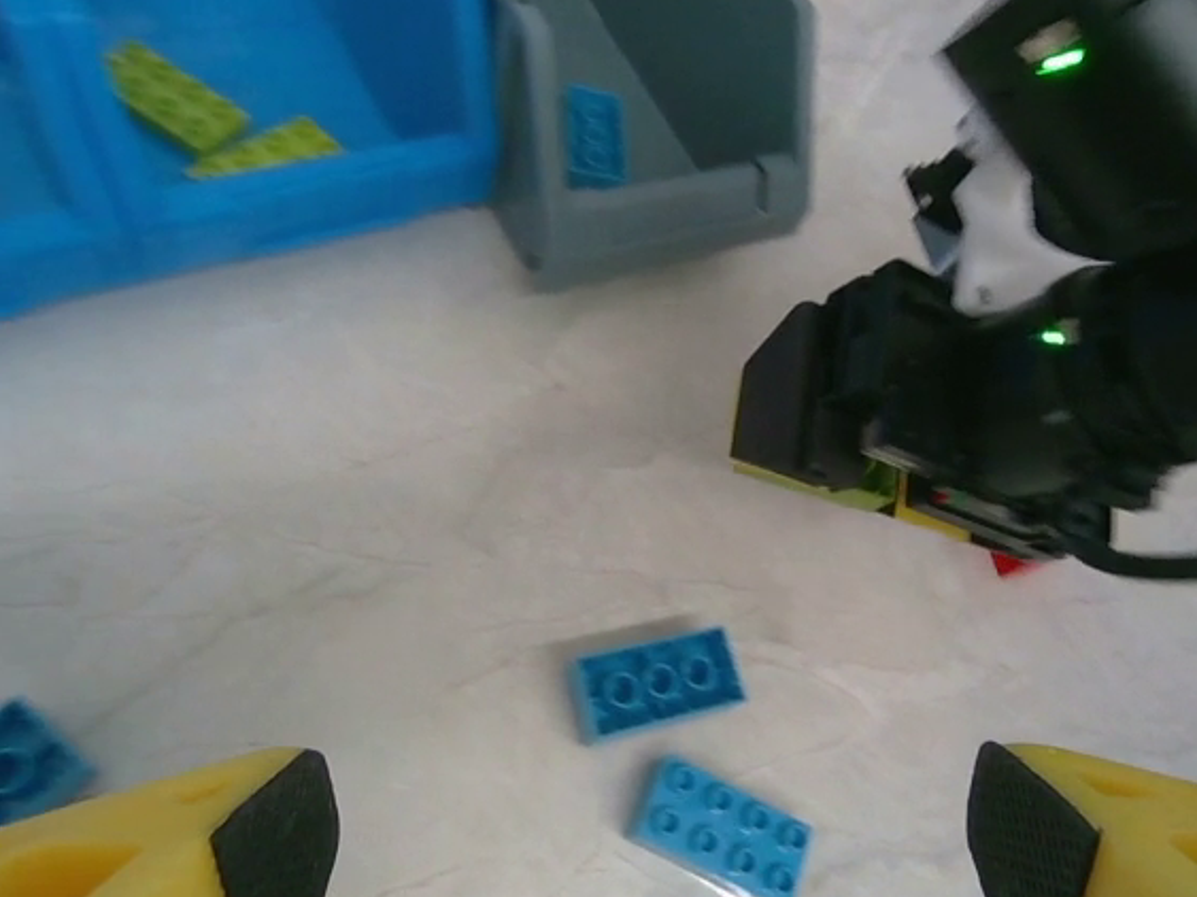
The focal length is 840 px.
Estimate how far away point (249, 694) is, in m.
0.294
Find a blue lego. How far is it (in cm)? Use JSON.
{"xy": [30, 772], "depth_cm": 24.5}
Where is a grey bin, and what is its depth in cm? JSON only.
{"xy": [683, 60], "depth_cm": 46.6}
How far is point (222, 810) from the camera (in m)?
0.073
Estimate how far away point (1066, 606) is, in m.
0.428
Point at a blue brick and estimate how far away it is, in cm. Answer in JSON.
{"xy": [696, 819], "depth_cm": 30.4}
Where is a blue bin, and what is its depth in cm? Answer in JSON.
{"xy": [49, 239], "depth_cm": 28.6}
